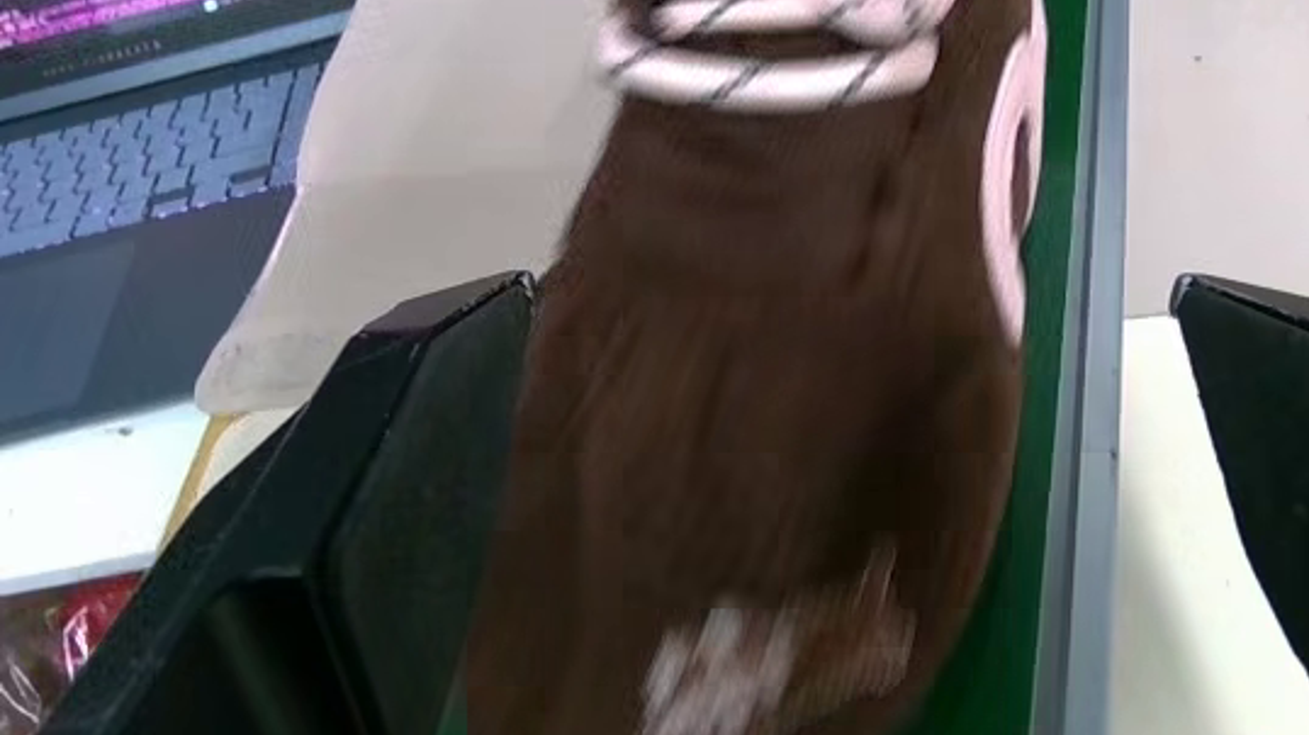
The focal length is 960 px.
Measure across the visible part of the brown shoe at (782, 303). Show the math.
True size ≈ 6.7 cm
Edges: (563, 258), (1021, 353)
Size in pixels = √((1021 − 563)² + (353 − 258)²) = 468 px
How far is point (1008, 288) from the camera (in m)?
0.132
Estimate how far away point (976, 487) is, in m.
0.122
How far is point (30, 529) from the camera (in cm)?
32.2
